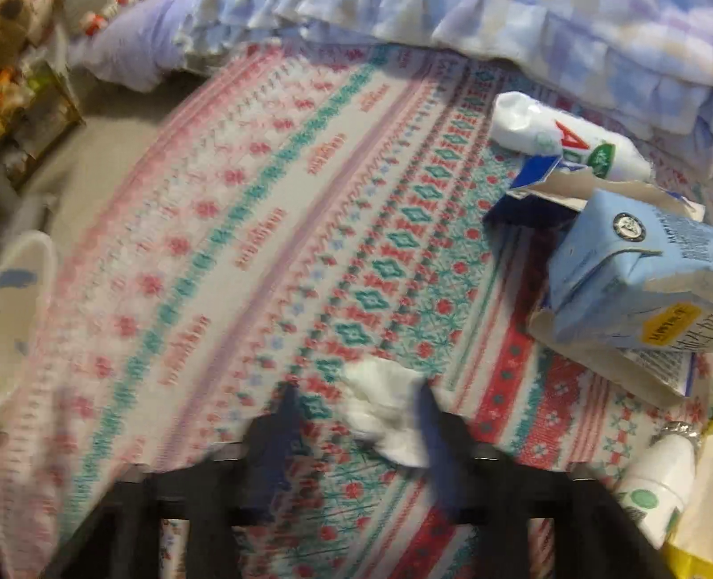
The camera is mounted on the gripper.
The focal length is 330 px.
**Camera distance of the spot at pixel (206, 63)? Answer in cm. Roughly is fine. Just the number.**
36

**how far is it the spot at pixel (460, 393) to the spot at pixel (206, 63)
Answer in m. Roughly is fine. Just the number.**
0.52

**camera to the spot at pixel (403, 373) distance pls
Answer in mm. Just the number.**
112

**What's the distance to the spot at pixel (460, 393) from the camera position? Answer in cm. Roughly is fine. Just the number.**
13

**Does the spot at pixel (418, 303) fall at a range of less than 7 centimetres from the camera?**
no

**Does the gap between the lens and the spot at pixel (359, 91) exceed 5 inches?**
yes

